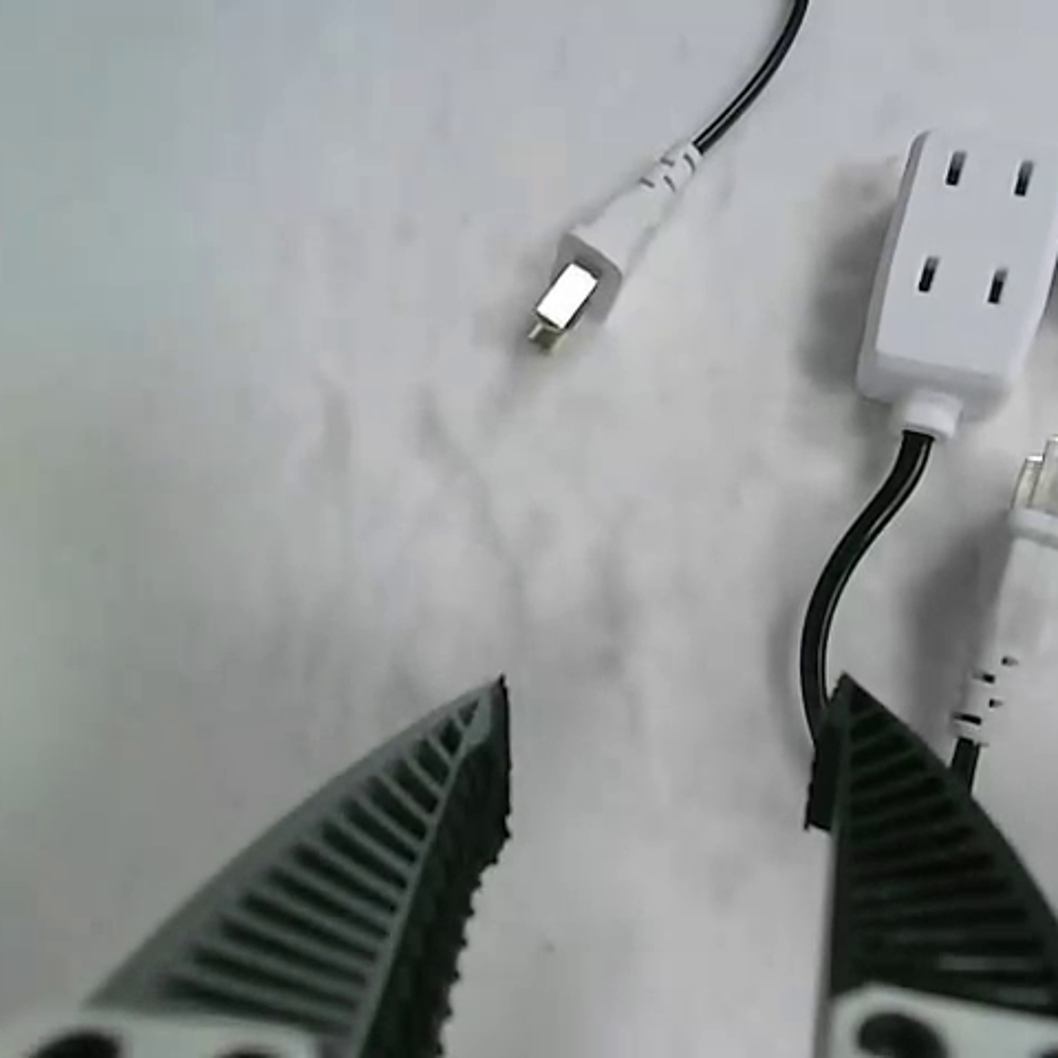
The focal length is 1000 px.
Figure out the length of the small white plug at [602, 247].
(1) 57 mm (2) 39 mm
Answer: 2
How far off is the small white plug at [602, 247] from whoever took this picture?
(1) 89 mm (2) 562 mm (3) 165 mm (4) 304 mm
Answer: 3
